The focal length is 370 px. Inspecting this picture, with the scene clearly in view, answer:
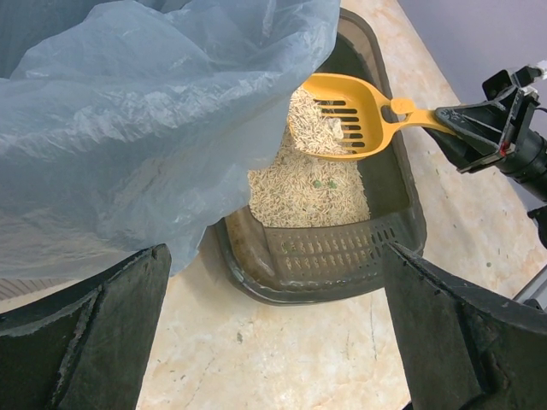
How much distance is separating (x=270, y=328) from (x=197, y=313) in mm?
80

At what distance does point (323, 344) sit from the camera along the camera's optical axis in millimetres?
411

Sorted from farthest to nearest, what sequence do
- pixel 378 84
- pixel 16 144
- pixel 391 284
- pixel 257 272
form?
pixel 378 84 → pixel 257 272 → pixel 391 284 → pixel 16 144

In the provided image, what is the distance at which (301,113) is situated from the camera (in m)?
0.391

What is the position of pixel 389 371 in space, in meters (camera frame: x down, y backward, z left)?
(0.198, -0.434, -0.137)

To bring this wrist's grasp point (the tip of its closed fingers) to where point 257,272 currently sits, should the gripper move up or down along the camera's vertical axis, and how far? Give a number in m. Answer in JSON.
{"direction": "down", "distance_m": 0.040}

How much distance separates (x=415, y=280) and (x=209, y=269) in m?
0.299

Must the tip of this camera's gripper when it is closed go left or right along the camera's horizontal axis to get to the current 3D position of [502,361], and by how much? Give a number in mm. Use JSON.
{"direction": "right", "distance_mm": 43}

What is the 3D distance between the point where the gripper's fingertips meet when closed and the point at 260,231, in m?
0.191

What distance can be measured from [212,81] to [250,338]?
33.1 cm

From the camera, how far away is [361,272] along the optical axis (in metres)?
0.378

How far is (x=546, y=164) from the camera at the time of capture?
431 mm

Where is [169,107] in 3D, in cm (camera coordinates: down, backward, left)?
(-2.4, -8.9, 2.5)

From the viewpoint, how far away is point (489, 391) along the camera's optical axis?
0.244ft

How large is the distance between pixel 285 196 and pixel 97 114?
36.0cm

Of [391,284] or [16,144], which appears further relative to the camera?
[391,284]

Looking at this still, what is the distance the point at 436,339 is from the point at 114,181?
0.309 ft

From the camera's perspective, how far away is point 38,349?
0.224ft

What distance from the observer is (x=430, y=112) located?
1.373 feet

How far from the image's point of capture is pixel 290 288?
33.6cm

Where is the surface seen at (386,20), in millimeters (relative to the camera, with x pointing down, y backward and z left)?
(-352, -700, -216)

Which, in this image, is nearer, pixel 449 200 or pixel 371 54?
pixel 371 54

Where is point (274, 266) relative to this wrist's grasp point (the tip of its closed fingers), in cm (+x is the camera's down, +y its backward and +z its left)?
(3.6, -18.5, -0.1)

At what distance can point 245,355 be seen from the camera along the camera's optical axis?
37.2 centimetres

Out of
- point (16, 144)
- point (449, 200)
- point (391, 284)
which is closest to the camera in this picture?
point (16, 144)

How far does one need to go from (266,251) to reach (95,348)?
24.9 cm

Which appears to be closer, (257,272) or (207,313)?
(257,272)
